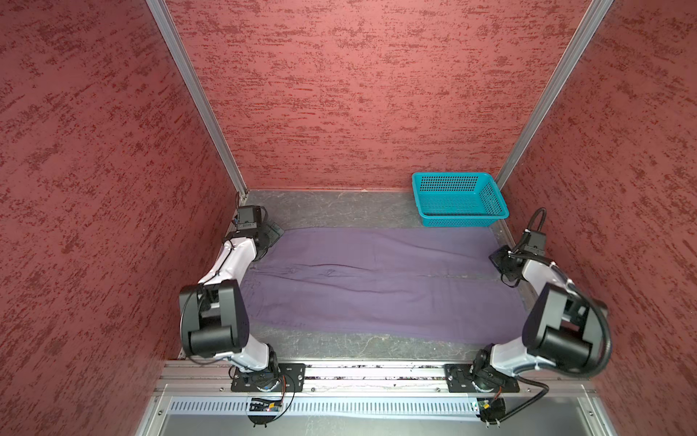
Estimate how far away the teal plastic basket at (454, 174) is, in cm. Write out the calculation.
Edges: (412, 173), (495, 174)
Actual span: about 37.1 cm
Apparent span = sqrt((495 - 412)^2 + (174 - 173)^2) = 83 px
Focal length: about 260 px
Distance = focal length * actual span / apparent span = 260 * 37.1 / 83 = 116.2 cm
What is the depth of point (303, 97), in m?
0.918
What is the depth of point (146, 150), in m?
0.702
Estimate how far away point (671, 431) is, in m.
0.567
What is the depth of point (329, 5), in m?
0.717
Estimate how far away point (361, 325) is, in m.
0.847
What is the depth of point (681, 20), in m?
0.554
